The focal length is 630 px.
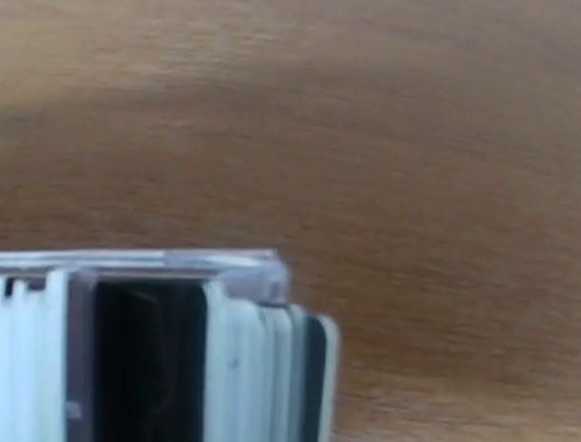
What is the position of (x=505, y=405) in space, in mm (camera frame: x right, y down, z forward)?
(52, 42, 141)

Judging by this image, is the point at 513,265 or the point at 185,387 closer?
the point at 185,387

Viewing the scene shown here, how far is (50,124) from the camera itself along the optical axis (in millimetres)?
159

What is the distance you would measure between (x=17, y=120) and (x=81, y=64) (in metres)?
0.023

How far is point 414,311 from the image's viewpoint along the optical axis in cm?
14.5

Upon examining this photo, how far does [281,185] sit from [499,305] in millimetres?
59

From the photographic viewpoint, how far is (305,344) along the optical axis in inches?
3.05

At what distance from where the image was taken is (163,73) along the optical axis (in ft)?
0.515

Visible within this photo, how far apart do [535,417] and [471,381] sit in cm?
1.9

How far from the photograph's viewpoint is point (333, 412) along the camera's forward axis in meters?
0.146

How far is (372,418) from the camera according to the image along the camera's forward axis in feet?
0.471

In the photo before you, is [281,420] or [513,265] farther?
[513,265]

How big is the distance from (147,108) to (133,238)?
3.3cm

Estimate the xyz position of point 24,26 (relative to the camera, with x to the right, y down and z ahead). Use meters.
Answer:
(-0.075, -0.059, 0.163)

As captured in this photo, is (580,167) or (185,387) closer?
(185,387)

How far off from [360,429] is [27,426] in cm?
8.3

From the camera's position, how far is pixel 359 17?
0.503 feet

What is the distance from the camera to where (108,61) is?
6.26 inches

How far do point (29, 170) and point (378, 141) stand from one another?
9.1cm

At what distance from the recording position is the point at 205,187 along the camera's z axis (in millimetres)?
153

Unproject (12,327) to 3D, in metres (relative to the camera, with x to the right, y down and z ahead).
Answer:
(-0.041, 0.015, 0.086)
